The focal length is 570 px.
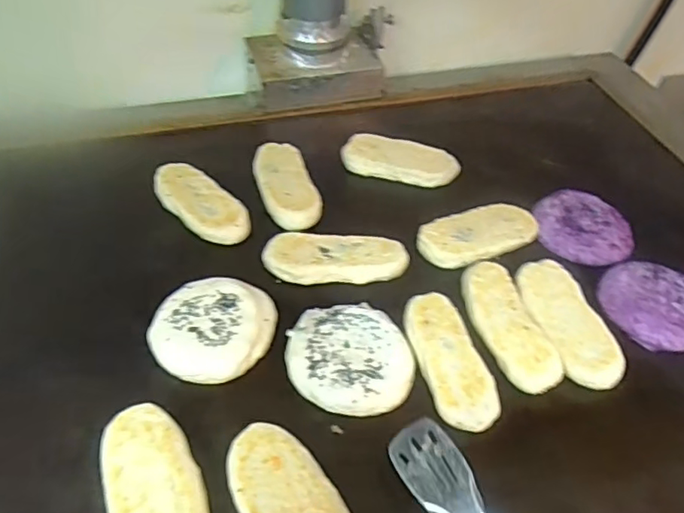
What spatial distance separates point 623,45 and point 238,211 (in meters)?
0.874

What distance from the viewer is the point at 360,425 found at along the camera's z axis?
53.0 cm

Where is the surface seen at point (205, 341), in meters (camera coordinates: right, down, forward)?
(-0.133, 0.082, 0.555)

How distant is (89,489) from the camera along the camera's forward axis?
47.5cm

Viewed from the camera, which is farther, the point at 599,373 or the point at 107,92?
the point at 107,92

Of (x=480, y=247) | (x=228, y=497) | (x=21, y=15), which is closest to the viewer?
(x=228, y=497)

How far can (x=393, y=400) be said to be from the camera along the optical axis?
0.537 m

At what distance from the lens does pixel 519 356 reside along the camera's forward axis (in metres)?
0.568

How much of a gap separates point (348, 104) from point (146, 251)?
41.2cm

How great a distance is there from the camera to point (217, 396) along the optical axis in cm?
54.4

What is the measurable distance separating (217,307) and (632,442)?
419 millimetres

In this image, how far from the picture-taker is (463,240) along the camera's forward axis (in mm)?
678

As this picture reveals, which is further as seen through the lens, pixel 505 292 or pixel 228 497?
pixel 505 292

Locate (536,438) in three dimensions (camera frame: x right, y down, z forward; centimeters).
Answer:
(17.8, 16.8, 52.7)

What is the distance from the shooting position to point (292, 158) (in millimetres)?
755

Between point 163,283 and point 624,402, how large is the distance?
0.487 m

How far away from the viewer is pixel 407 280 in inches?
25.97

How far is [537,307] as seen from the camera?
2.015ft

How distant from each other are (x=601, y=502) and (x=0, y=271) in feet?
2.041

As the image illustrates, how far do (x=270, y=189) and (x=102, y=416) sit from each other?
32.6cm

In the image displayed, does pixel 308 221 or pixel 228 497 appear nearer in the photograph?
pixel 228 497

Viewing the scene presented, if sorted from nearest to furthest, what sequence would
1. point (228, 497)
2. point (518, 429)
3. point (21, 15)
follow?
point (228, 497) → point (518, 429) → point (21, 15)

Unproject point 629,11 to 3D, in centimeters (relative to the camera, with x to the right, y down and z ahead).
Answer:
(53.9, -46.0, 107.9)
